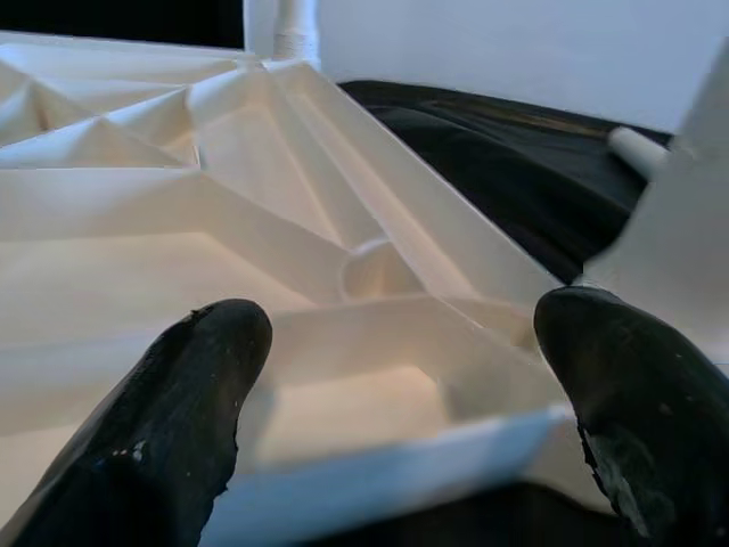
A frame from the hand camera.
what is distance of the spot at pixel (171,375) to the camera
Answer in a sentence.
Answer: The spot at pixel (171,375) sits 6.6 cm from the camera.
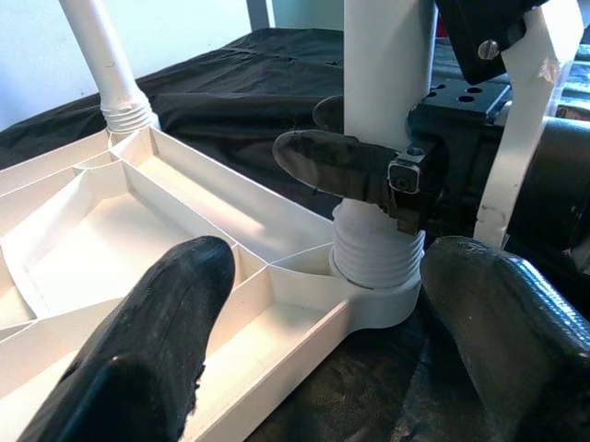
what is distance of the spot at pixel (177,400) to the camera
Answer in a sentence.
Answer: The spot at pixel (177,400) sits 6.7 cm from the camera.
